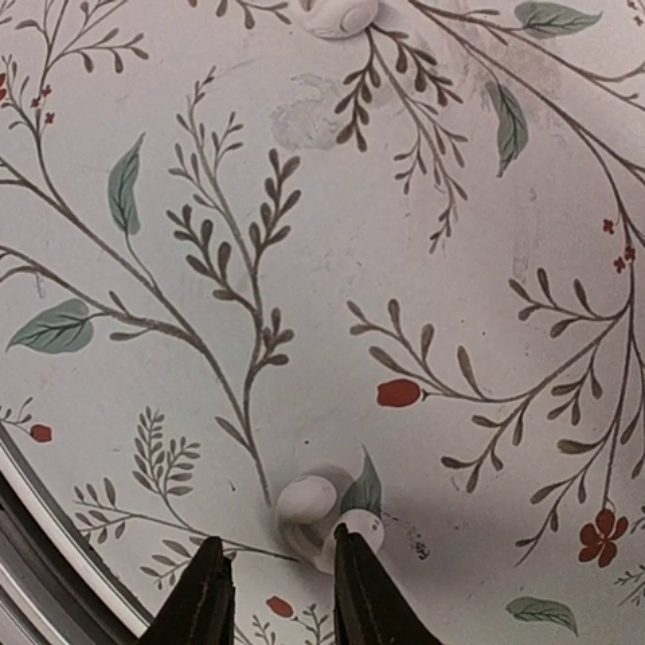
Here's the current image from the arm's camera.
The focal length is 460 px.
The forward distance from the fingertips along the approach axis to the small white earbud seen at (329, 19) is 6.0 cm.
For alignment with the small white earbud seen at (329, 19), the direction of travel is right.
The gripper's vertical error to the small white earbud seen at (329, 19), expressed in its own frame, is 11.4 cm up.
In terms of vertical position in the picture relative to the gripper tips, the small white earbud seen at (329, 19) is further up.
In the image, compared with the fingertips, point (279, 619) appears lower.
